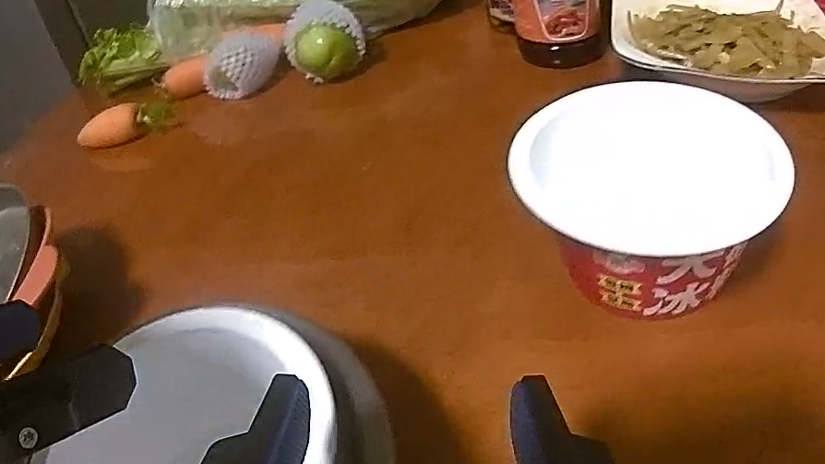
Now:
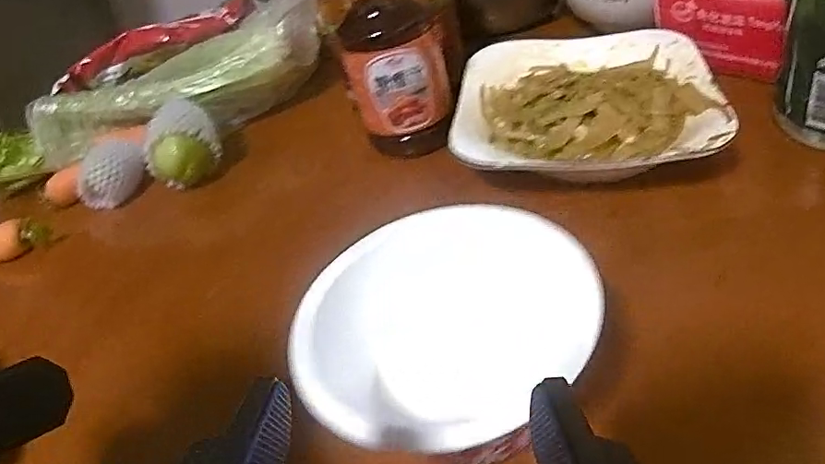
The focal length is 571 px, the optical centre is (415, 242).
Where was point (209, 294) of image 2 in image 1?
[364, 167]
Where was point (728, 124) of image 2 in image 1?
out of view
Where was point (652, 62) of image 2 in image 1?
[779, 12]
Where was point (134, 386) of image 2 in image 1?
[282, 245]
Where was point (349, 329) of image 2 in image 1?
[557, 170]
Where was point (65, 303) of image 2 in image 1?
[191, 177]
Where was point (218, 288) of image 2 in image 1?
[373, 162]
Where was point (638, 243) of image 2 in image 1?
hidden
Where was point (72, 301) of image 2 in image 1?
[199, 175]
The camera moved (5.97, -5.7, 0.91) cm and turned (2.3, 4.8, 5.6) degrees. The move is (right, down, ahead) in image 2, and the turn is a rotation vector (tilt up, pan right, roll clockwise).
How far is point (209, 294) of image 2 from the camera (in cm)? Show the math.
Same point in image 1: (364, 167)
Lens distortion: too large to triangulate
Estimated depth ≈ 31.9 cm
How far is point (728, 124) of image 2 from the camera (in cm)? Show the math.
Same point in image 1: out of view, so can't triangulate
Estimated depth ≈ 26.6 cm
